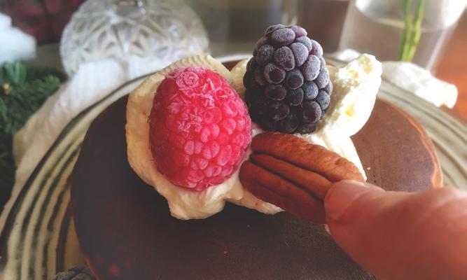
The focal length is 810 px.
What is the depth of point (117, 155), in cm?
19.3
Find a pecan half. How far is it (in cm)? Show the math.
Location: (294, 173)
Edge pixels: (244, 163), (363, 180)
Span in the image = sqrt((363 - 244)**2 + (180 - 163)**2) = 120 px
Real span ~ 2.5 cm
Distance from the camera = focal length * real span / span in the image = 810 * 2.5 / 120 = 16.9 cm
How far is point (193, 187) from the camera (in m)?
0.17
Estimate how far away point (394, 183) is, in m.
0.18
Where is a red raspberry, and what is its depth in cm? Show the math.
Location: (198, 128)
Edge pixels: (192, 66), (202, 188)
Span in the image = sqrt((202 - 192)**2 + (188 - 66)**2) = 122 px
Real span ~ 2.5 cm
Distance from the camera = focal length * real span / span in the image = 810 * 2.5 / 122 = 16.6 cm
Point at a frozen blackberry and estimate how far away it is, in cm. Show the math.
Location: (288, 80)
Edge pixels: (283, 26), (290, 132)
Span in the image = sqrt((290 - 283)**2 + (132 - 26)**2) = 106 px
Real span ~ 2.2 cm
Distance from the camera = focal length * real span / span in the image = 810 * 2.2 / 106 = 16.8 cm
